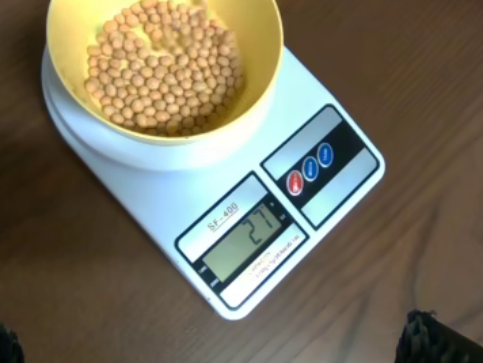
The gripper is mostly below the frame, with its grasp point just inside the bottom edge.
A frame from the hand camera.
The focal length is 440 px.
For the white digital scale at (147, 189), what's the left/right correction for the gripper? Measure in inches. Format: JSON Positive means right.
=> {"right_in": -1.5}
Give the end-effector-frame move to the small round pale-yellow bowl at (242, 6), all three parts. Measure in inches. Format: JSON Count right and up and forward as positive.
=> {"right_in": 0.7, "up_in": 2.2, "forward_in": 7.9}
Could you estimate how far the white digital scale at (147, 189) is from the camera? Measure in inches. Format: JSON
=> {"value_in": 10.3}
